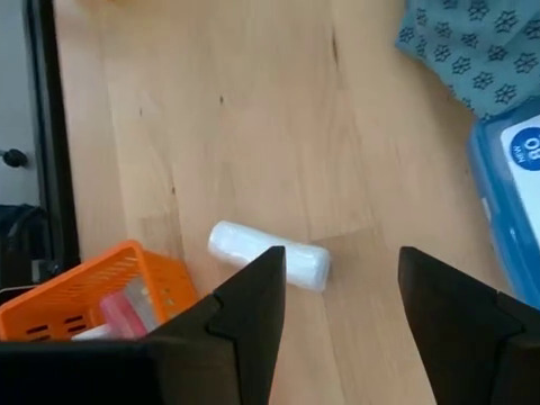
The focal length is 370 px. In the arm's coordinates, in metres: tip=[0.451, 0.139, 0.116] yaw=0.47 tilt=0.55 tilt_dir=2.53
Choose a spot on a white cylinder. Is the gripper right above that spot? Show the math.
White cylinder: at (240, 242)
Where the gripper would land: (385, 256)
Offset right in the image: about -0.087 m
Offset up in the image: about 0.007 m
Image right, in the arm's axes = (cos(yaw), sin(yaw)) = (cos(0.47), sin(0.47)) = (0.892, 0.453)
Image up, in the arm's axes = (-sin(yaw), cos(yaw)) = (-0.453, 0.892)
Move = offset right * image right + offset up * image up = -0.087 * (0.892, 0.453) + 0.007 * (-0.453, 0.892) = (-0.081, -0.033) m
Goal = tip + move = (0.451, 0.139) + (-0.081, -0.033) = (0.370, 0.106) m
Length of the move = sqrt((-0.081)^2 + (-0.033)^2) = 0.087 m
Lined up (within 0.02 m)? 0.087 >= 0.02, so no
